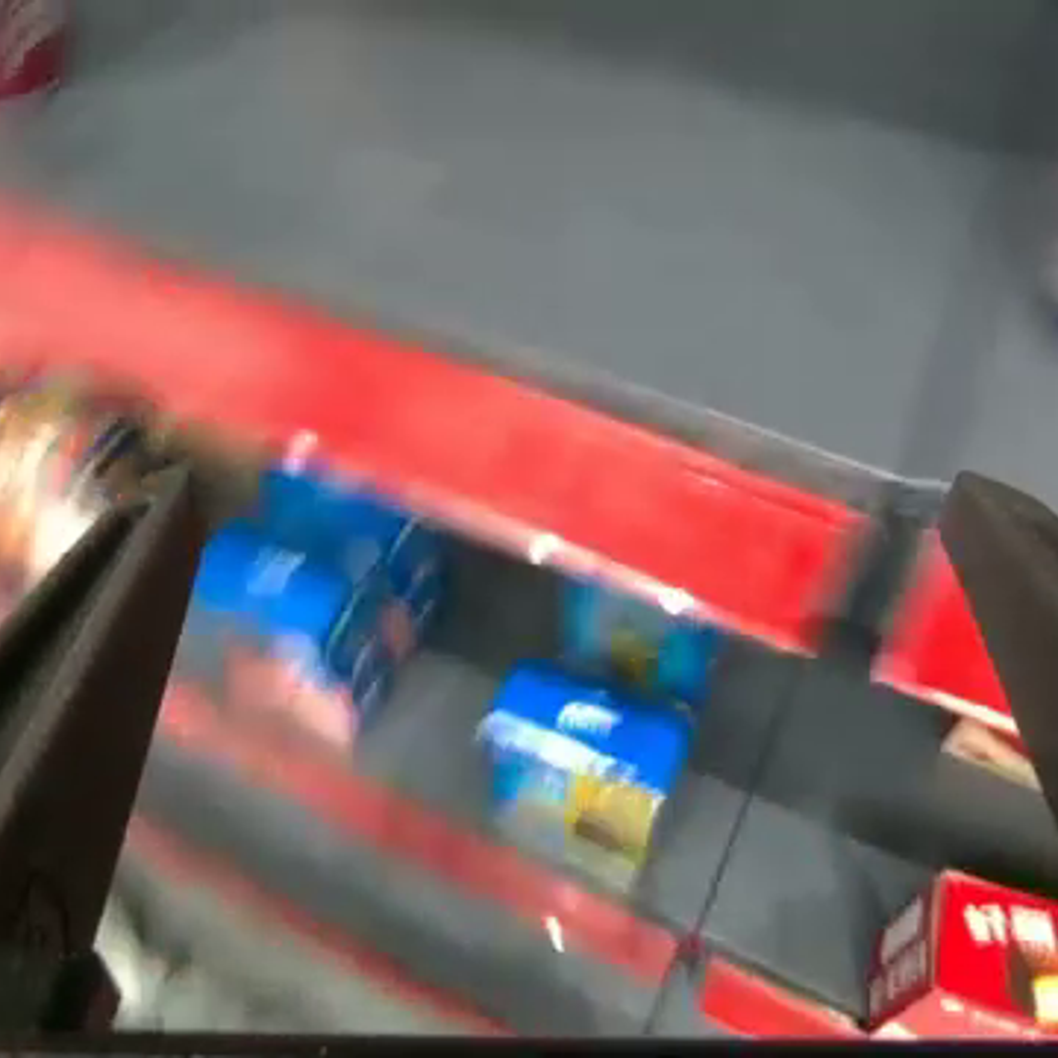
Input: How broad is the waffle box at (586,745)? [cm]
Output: Approx. 9.4 centimeters.
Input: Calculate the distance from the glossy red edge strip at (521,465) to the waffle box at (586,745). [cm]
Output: Approx. 24.3 centimeters.
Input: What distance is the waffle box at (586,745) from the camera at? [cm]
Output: Approx. 45.4 centimeters.
